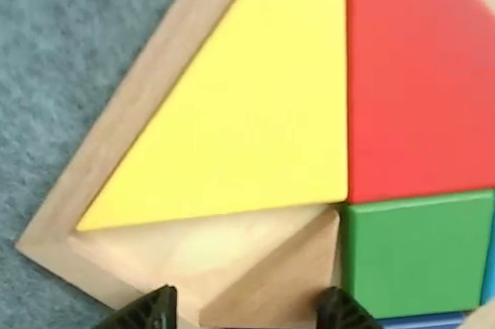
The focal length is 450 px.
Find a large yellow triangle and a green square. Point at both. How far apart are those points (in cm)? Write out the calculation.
Large yellow triangle: at (245, 135), depth: about 10.3 cm
Green square: at (415, 253), depth: about 11.4 cm
Offset in the image plane: about 5.1 cm
Depth offset = 11.4 - 10.3 = 1.1 cm
Total distance = sqrt(offset in the image plane^2 + depth offset^2) = sqrt(5.1^2 + 1.1^2) = 5.2 cm
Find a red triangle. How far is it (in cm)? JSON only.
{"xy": [433, 60], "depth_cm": 9.6}
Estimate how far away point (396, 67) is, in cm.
9.6
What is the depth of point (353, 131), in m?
0.10
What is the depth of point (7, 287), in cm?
13.3
